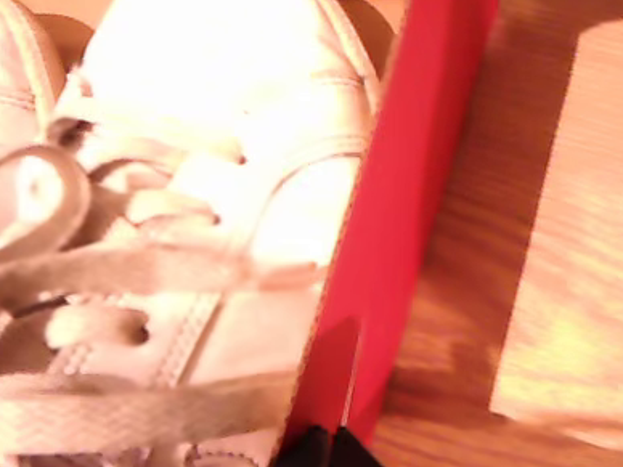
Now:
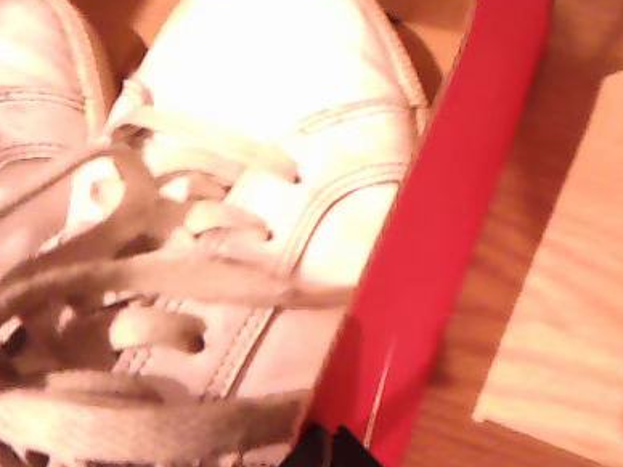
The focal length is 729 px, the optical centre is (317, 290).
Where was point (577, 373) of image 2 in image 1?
hidden
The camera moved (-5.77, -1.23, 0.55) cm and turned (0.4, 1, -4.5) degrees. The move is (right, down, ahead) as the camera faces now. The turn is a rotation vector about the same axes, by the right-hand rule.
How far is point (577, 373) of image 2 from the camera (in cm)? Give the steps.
Match in image 1: hidden, so can't triangulate
Depth ≈ 20.1 cm
